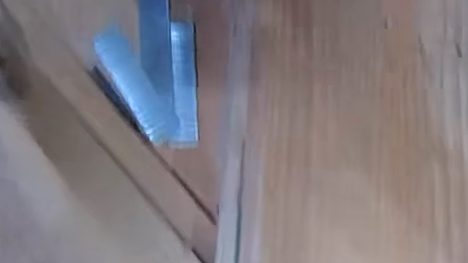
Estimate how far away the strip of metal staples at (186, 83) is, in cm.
50.3
